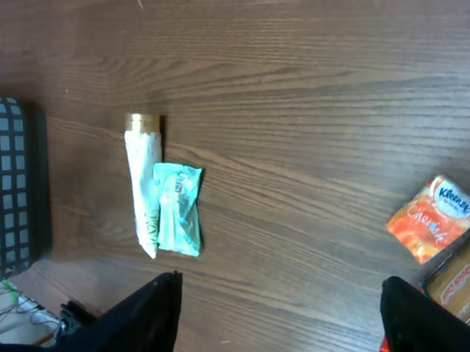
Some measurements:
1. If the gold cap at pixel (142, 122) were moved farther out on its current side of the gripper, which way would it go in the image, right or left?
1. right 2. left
2
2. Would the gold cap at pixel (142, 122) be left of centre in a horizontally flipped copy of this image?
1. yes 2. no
2
